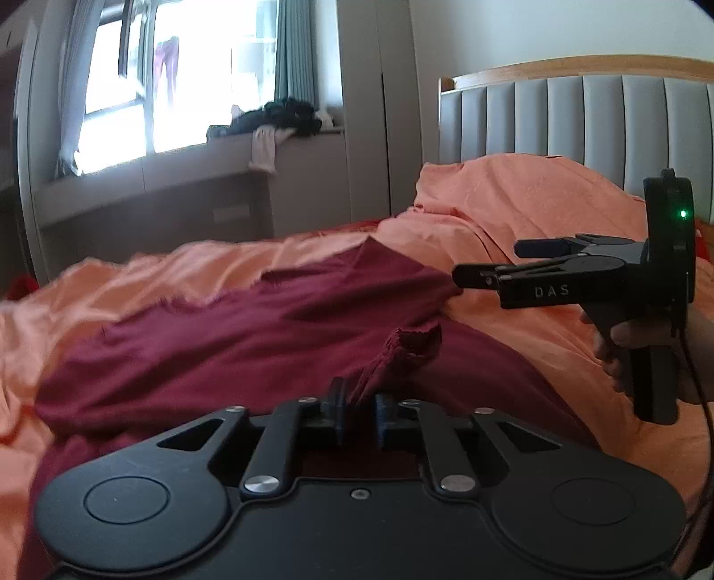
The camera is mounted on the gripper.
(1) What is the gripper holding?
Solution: A fold of maroon fabric
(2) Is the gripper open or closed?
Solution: Nearly closed
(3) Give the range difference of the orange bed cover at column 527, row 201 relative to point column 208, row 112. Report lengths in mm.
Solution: -1413
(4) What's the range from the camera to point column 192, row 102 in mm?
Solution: 1934
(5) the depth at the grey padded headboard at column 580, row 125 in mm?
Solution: 832
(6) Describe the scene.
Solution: A maroon garment lies on a bed with an orange cover, with the jaws of a black gripper in the foreground. On the right, a hand holds another black gripper device marked DAS, in front of a grey padded headboard. Behind the bed are a bright window with curtains and a ledge with dark clothes piled on it.
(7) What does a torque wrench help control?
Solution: It helps control how tightly a bolt or nut is fastened.
